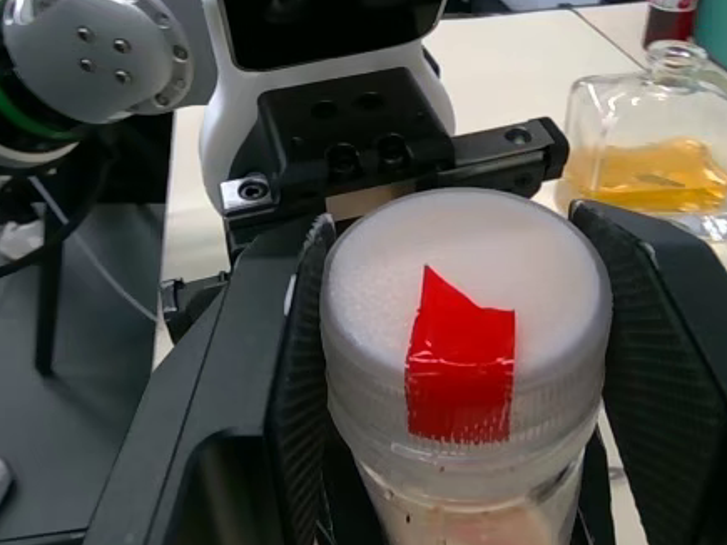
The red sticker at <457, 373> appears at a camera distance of 2.7 inches.
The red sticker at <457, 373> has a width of 0.5 inches.
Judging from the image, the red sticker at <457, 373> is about 0.7 inches long.
